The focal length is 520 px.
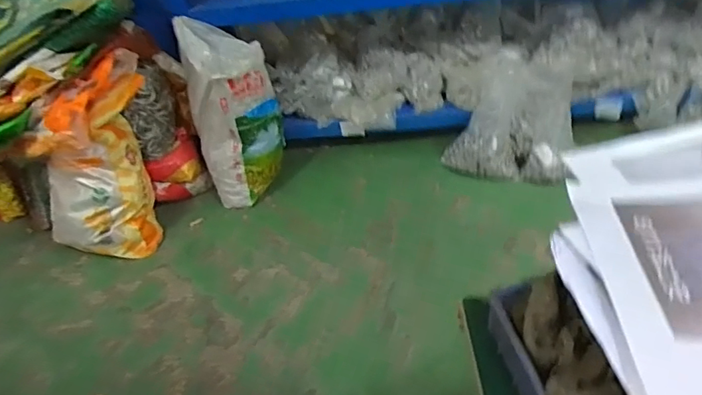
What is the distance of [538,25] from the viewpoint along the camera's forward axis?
173.8 centimetres

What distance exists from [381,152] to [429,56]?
0.377 m

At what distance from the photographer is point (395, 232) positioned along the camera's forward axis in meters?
1.563

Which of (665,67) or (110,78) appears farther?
(665,67)

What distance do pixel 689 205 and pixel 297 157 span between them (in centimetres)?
151.4

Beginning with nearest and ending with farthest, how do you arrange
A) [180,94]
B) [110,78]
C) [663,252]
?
[663,252] < [110,78] < [180,94]

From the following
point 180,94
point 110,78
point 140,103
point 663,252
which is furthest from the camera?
point 180,94

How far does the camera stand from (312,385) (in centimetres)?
124.0

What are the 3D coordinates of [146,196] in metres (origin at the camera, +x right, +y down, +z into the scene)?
(-0.653, -0.003, 1.670)

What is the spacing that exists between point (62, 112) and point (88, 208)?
50.0 cm

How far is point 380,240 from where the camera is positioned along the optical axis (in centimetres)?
156.8

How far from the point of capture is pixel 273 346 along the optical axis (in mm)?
1318

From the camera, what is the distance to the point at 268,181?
70.30 inches

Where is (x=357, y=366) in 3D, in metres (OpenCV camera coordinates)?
(0.017, 0.410, 1.255)

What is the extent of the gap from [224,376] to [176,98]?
3.104 ft

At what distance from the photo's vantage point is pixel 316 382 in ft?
4.083

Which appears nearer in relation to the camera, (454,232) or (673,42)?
(454,232)

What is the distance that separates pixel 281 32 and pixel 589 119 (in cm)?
112.2

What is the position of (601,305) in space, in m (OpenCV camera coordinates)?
(0.162, 0.070, 0.333)

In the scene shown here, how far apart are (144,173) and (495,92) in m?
1.114

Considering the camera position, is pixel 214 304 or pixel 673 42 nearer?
pixel 214 304

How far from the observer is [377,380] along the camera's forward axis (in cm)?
121.3

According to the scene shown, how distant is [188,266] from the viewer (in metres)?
1.493
